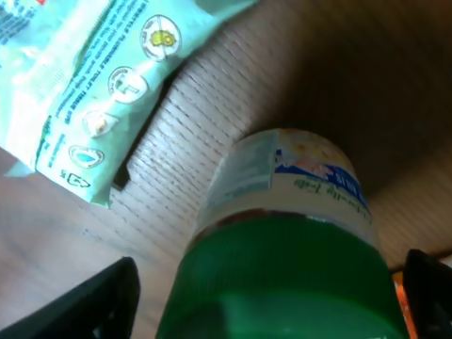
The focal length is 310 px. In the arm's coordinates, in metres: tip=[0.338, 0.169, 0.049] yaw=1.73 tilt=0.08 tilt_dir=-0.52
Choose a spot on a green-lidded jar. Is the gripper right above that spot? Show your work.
Green-lidded jar: at (286, 207)
Going straight down, the gripper lands at: (271, 181)
Error right in the image ≈ 0.007 m
Error up in the image ≈ 0.028 m (measured in the arm's xy plane; from this camera angle, the point appears below the landing spot)
Image right, in the arm's axes = (cos(yaw), sin(yaw)) = (cos(1.73), sin(1.73)) = (-0.159, 0.987)
Image up, in the arm's axes = (-sin(yaw), cos(yaw)) = (-0.987, -0.159)
Move = error right × image right + error up × image up = 0.007 × (-0.159, 0.987) + 0.028 × (-0.987, -0.159) = (-0.029, 0.002) m
Goal = tip + move = (0.338, 0.169) + (-0.029, 0.002) = (0.309, 0.171) m
Distance to move = √((-0.029)² + 0.002²) = 0.029 m
Lined up (within 0.02 m)? 0.029 ≥ 0.02, so no
